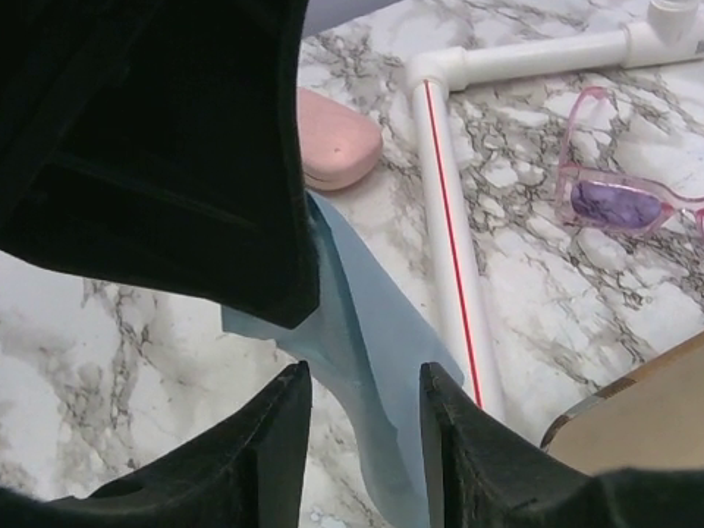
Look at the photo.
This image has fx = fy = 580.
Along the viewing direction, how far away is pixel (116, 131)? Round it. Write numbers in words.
eleven centimetres

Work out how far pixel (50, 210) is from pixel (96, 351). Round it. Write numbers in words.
twenty-seven centimetres

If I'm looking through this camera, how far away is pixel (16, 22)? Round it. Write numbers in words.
eight centimetres

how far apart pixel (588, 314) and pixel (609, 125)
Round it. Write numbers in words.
eighteen centimetres

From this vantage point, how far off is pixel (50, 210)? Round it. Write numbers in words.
eleven centimetres

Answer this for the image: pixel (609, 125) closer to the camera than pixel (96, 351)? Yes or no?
no

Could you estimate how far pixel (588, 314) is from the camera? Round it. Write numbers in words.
thirty-one centimetres

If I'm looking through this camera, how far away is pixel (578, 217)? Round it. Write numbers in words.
thirty-six centimetres

